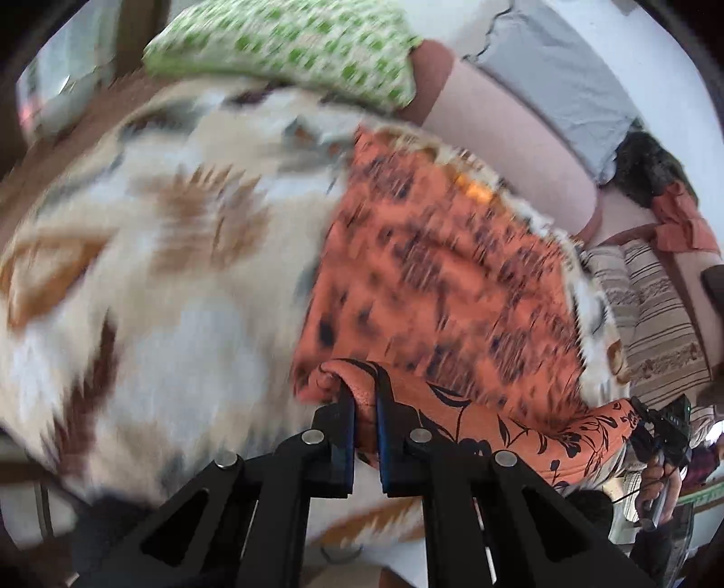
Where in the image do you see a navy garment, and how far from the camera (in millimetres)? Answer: I can't see the navy garment here.
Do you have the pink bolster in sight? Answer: yep
